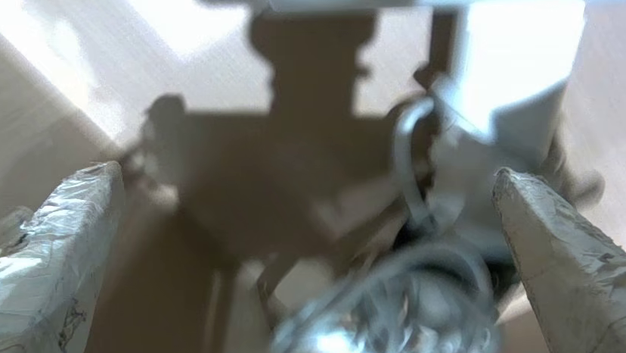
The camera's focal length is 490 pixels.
The camera's distance to pixel <55, 54> comes out to 7 inches.
From pixel <55, 54> to pixel <608, 179> it is 9 inches.
By my estimate, pixel <615, 43> is 7 inches from the camera.
